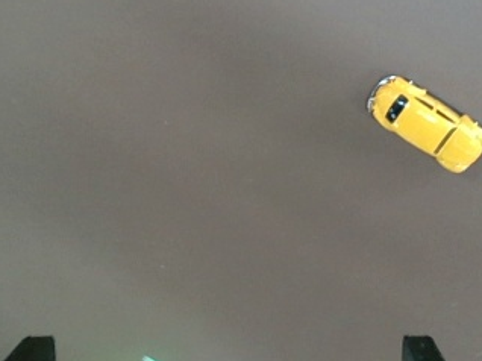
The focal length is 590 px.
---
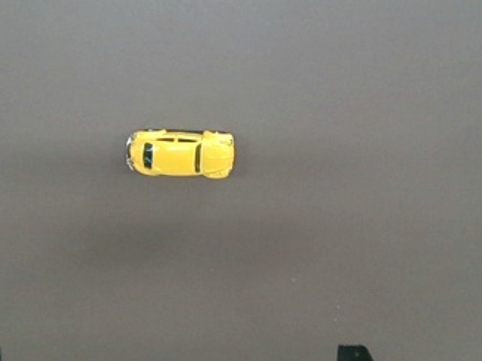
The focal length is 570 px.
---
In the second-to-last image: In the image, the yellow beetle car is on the right.
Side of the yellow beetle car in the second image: left.
